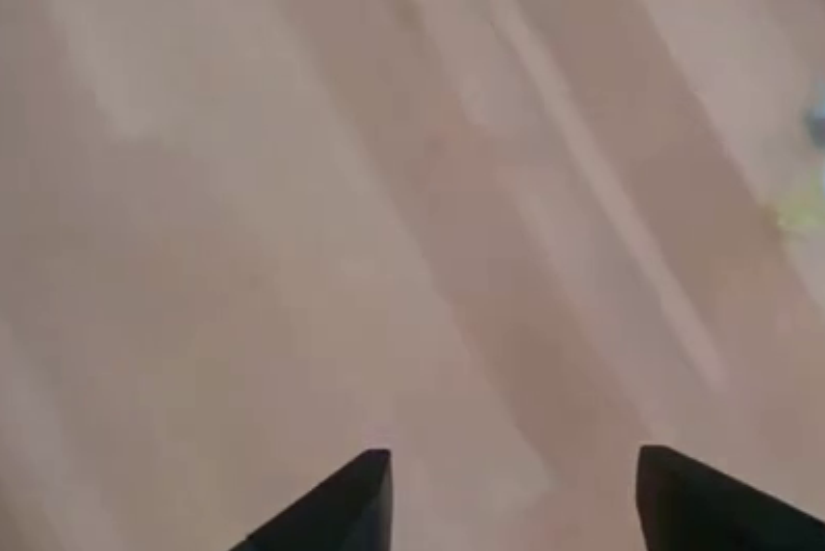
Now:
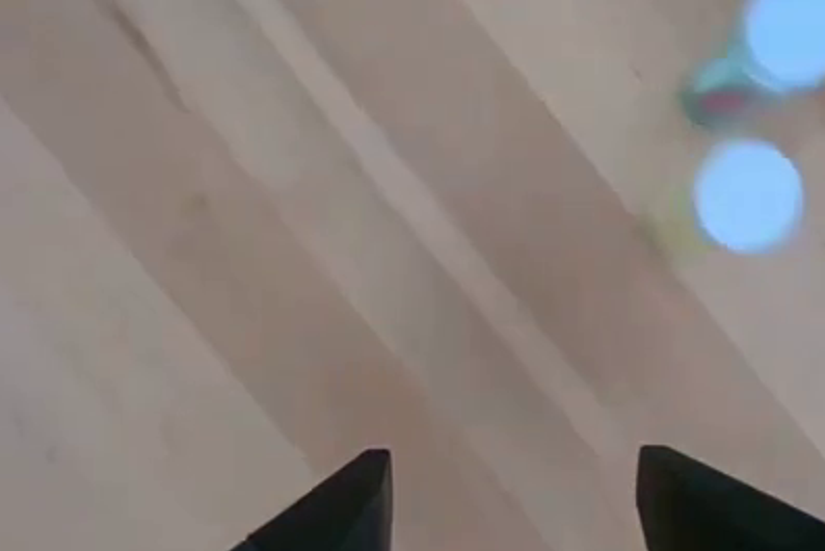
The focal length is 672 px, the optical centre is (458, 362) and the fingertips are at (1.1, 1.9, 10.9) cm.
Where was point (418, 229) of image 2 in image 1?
[599, 194]
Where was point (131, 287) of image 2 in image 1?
[370, 208]
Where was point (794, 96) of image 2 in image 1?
out of view
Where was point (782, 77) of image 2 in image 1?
out of view
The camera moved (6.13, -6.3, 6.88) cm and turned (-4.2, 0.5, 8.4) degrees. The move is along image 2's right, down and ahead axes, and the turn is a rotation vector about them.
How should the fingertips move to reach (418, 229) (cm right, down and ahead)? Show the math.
Same point in image 1: (599, 194)
Lens distortion: small
Without the rotation = (599, 194) rotated by (4.2, -0.5, -8.4) degrees = (566, 122)
Disparity in x = 566 - 418 = 148 px
Pixels from centre = 566 - 458 = 108 px
Depth = (focal length * move right - pixels from centre * move ahead) / disparity = (672 * 6.13 - 108 * 6.88) / 148 = (4119.36 - 743.04) / 148 = 3376.32 / 148 = 22.8 cm
Right of the camera = (x - centre x) * depth / focal length = (418 - 458) * 22.8 / 672 = -1.4 cm
Down from the camera = (y - centre y) * depth / focal length = (229 - 362) * 22.8 / 672 = -4.5 cm
From the fingertips = (right, down, depth) - fingertips = (-1.4, -4.5, 22.8) - (1.1, 1.9, 10.9) = (-2.5, -6.4, 11.9) cm
If I closed now, would that point be between the fingertips? no
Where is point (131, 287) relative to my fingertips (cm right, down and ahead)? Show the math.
Same point in image 1: (370, 208)
Lens distortion: small
Without the rotation = (370, 208) rotated by (4.2, -0.5, -8.4) degrees = (337, 170)
Disparity in x = 337 - 131 = 206 px
Pixels from centre = 337 - 458 = -121 px
Depth = (focal length * move right - pixels from centre * move ahead) / disparity = (672 * 6.13 - (-121) * 6.88) / 206 = (4119.36 - (-832.48)) / 206 = 4951.84 / 206 = 24.0 cm
Right of the camera = (x - centre x) * depth / focal length = (131 - 458) * 24.0 / 672 = -11.7 cm
Down from the camera = (y - centre y) * depth / focal length = (287 - 362) * 24.0 / 672 = -2.7 cm
From the fingertips = (right, down, depth) - fingertips = (-11.7, -2.7, 24.0) - (1.1, 1.9, 10.9) = (-12.8, -4.6, 13.1) cm
If I closed now, would that point be between the fingertips? no
